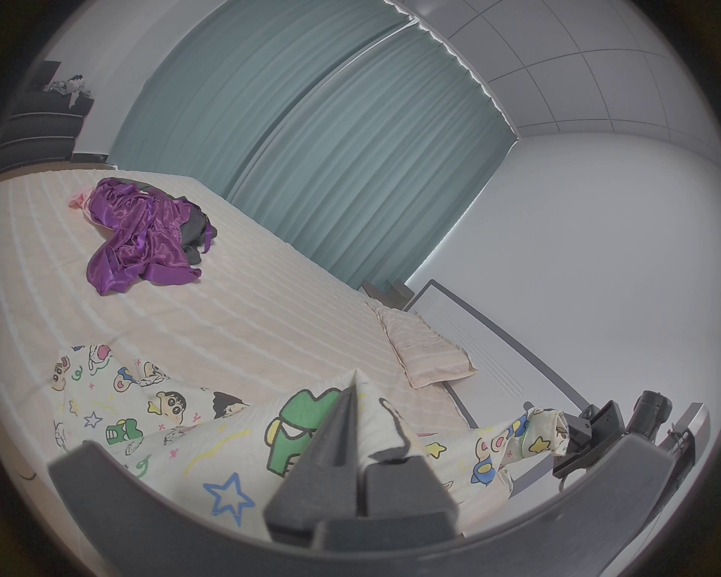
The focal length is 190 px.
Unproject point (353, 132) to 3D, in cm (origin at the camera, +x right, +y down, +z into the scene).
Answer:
(-3.8, -123.2, 128.0)

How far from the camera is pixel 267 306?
556 mm

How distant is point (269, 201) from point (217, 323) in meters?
1.322

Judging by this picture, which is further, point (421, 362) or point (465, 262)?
point (465, 262)

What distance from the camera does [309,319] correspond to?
667 mm

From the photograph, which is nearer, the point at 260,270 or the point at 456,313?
the point at 260,270

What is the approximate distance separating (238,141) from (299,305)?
144.0 centimetres

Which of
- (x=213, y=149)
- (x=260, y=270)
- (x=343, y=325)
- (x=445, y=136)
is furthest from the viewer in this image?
(x=445, y=136)

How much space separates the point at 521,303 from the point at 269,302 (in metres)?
1.220

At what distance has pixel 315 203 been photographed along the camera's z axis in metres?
1.462

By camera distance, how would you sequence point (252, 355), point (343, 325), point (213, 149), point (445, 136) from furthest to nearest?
point (445, 136)
point (213, 149)
point (343, 325)
point (252, 355)

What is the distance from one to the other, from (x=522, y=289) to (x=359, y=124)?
1.644 m

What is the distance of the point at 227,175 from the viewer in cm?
120.1

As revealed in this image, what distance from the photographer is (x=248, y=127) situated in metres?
1.092

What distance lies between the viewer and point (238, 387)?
0.288 metres

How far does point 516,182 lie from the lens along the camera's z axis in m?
1.310

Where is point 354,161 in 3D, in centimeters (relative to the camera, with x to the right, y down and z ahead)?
(-3.2, -100.8, 138.4)

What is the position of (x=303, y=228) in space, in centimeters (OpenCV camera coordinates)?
(-44.6, -49.1, 151.8)

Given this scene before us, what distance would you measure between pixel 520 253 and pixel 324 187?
1.495 m

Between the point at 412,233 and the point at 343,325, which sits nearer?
the point at 343,325

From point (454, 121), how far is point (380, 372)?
214.2 cm

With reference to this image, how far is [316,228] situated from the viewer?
1.543 metres

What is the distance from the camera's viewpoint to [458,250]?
1.558 m
